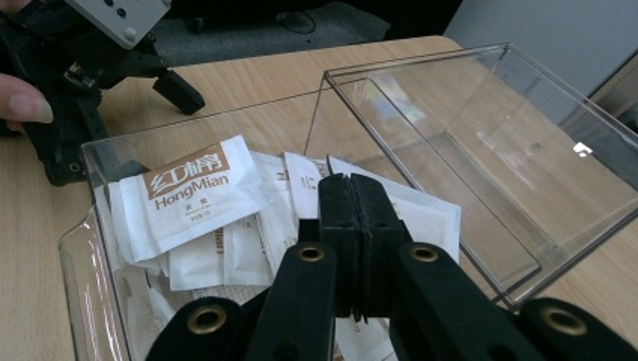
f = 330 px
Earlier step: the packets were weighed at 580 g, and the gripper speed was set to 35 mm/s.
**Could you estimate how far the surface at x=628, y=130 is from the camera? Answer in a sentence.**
It's about 224 mm away.

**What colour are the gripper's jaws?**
Black

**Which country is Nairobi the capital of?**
Kenya

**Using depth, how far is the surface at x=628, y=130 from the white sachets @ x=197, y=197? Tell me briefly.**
Estimated: 283 mm.

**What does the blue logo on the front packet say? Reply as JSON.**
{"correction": "The logo is brown, not blue", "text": "HongMian"}

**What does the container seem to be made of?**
Clear plastic

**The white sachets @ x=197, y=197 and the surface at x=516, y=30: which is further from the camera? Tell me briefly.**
Probably the surface at x=516, y=30.

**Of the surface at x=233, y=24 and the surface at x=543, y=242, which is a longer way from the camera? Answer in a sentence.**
The more distant is the surface at x=233, y=24.

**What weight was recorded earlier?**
The recorded weight was 580 g.

